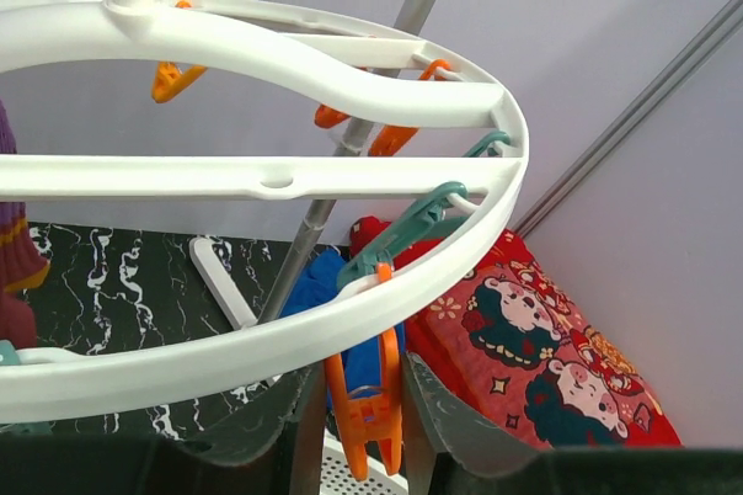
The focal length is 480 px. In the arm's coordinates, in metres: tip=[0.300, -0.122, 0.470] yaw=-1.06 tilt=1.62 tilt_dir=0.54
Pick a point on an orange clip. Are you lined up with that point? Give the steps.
Orange clip: at (364, 419)
Spot straight below the gripper: (367, 362)
Error right in the image ≈ 0.000 m
Error up in the image ≈ -0.020 m
Image right, in the arm's axes = (cos(yaw), sin(yaw)) = (cos(-1.06), sin(-1.06)) = (0.489, -0.872)
Image up, in the arm's axes = (-sin(yaw), cos(yaw)) = (0.872, 0.489)
Move = error right * image right + error up * image up = 0.000 * (0.489, -0.872) + (-0.020) * (0.872, 0.489) = (-0.017, -0.010) m
Target = tip + move = (0.300, -0.122) + (-0.017, -0.010) = (0.283, -0.132) m
Distance to move = sqrt((-0.017)^2 + (-0.010)^2) = 0.01972 m
Lined up (within 0.02 m)? 0.01972 < 0.02, so yes
